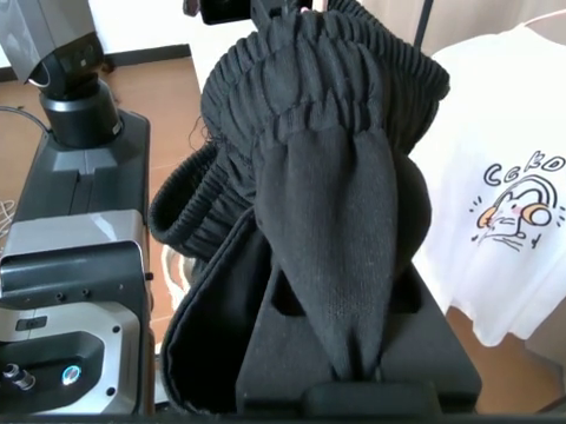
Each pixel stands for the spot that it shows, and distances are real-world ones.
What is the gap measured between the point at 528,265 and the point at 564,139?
0.27 m

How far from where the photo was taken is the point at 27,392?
0.36 meters

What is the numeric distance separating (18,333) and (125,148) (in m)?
0.27

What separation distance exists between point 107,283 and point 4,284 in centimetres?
10.6

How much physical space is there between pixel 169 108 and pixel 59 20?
1.81m

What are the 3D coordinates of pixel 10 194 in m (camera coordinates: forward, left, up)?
(1.844, 1.269, 0.080)

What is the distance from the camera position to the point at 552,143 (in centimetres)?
55.3

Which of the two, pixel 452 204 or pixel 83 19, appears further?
pixel 452 204

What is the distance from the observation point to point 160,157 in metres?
1.88

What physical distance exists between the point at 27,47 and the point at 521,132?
659 mm

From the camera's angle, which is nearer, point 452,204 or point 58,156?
point 58,156

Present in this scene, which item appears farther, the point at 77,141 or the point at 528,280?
the point at 528,280

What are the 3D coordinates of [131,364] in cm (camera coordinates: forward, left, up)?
(37.6, 14.6, -14.7)

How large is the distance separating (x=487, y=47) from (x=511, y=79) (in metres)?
0.06

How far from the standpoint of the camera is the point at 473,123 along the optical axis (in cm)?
59.2

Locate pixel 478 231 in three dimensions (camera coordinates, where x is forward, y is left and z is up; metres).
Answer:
(0.707, -0.373, -0.037)

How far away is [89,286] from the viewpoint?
43.7cm

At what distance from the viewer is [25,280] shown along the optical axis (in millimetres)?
433

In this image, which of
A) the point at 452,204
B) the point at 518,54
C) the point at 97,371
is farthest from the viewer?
the point at 452,204

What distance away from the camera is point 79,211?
480 millimetres

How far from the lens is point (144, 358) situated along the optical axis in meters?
0.40

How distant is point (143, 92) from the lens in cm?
225.1

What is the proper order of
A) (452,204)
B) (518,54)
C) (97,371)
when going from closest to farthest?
(97,371) < (518,54) < (452,204)
